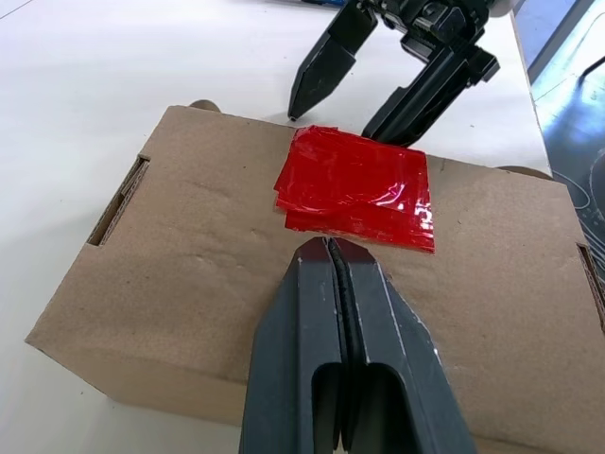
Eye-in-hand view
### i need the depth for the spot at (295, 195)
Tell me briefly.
4.5in from the camera.

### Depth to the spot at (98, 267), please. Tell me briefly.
About 3.8in.

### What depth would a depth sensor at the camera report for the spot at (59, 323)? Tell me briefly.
3.4in from the camera.

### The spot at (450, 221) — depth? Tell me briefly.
It's 4.7in away.

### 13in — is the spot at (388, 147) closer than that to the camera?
Yes

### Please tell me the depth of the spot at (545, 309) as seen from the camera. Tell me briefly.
Roughly 4.0in.

